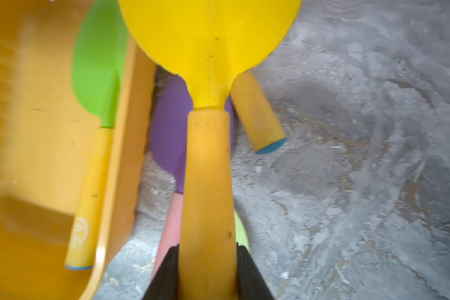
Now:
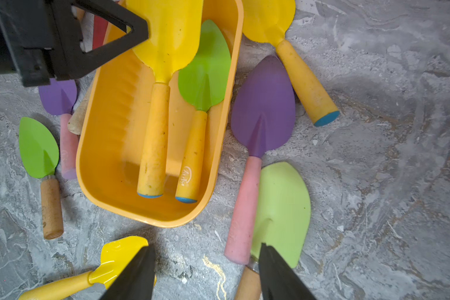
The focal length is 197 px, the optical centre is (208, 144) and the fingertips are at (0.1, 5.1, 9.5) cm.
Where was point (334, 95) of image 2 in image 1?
[282, 107]
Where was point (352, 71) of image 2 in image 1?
[305, 76]
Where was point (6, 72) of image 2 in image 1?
out of view
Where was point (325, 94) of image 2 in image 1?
[269, 113]
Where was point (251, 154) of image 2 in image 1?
[177, 189]
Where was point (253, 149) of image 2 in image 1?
[180, 183]
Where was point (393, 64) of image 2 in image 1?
[352, 68]
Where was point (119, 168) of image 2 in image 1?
out of view
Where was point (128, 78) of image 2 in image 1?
out of view
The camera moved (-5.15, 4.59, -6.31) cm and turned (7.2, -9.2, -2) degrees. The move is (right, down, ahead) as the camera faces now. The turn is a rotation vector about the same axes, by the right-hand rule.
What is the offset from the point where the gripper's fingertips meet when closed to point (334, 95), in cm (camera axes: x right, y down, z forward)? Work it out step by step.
Match in image 1: (282, 107)
Lens distortion: small
Corrected for the turn = (282, 107) rotated by (-7.2, 9.2, 2) degrees = (320, 134)
Parallax in y = 134 - 95 = 39 px
Pixels from centre = 134 - 144 = -10 px
Depth = (focal length * move down - pixels from centre * move ahead) / parallax = (197 * 4.59 - (-10) * (-6.31)) / 39 = (904.23 - 63.1) / 39 = 841.13 / 39 = 21.6 cm
Right of the camera ~ 13.8 cm
Down from the camera ~ -5.0 cm
From the fingertips = (right, down, depth) - fingertips = (13.8, -5.0, 21.6) - (0.1, 5.1, 9.5) = (13.7, -10.1, 12.1) cm
Between the fingers? no
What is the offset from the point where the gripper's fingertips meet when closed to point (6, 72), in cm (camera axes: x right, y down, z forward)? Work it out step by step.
Match in image 1: out of view, so can't triangulate
Depth ~ 12.3 cm
Right of the camera ~ -12.7 cm
Down from the camera ~ -4.2 cm
From the fingertips = (right, down, depth) - fingertips = (-12.7, -4.2, 12.3) - (0.1, 5.1, 9.5) = (-12.8, -9.3, 2.8) cm
Between the fingers? no
